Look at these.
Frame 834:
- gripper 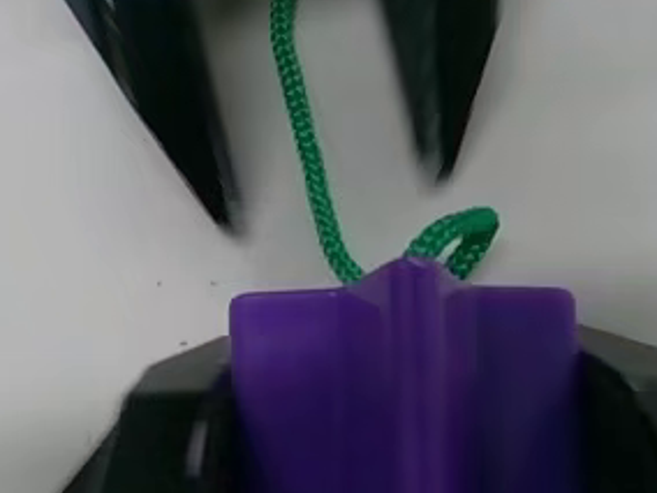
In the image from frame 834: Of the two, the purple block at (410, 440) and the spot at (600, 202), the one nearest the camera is the purple block at (410, 440).
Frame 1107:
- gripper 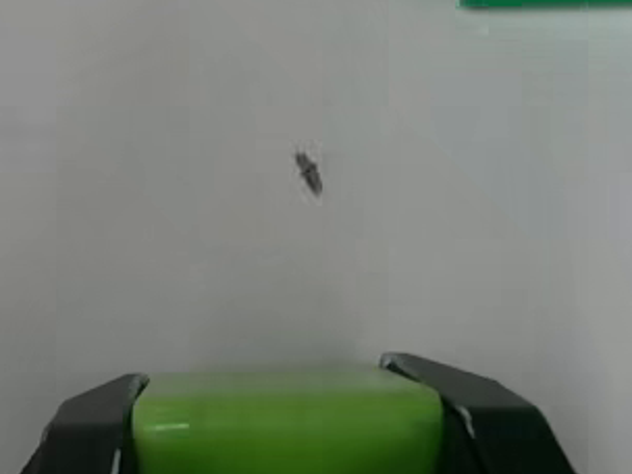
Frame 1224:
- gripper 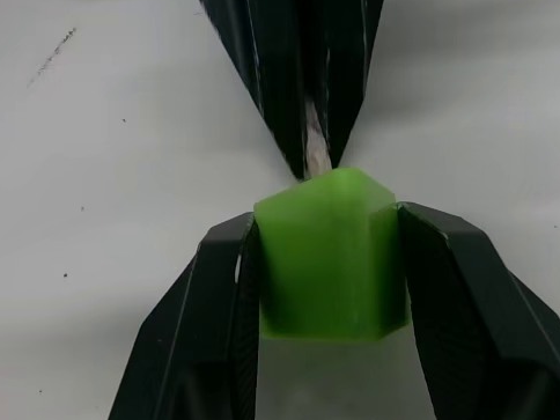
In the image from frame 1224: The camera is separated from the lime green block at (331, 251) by 3.1 inches.
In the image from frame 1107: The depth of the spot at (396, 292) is 4.6 inches.
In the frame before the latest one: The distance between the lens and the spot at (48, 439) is 2.7 inches.
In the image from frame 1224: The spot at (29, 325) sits 3.8 inches from the camera.
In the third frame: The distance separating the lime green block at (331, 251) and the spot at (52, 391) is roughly 2.6 inches.
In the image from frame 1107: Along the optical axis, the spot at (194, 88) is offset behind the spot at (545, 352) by 0.8 inches.
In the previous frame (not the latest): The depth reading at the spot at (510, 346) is 4.5 inches.
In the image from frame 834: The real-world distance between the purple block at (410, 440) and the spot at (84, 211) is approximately 2.1 inches.
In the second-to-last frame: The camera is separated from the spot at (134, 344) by 4.4 inches.
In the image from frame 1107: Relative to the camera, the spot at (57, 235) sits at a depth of 4.7 inches.
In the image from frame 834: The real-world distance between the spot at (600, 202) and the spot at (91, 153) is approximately 2.4 inches.
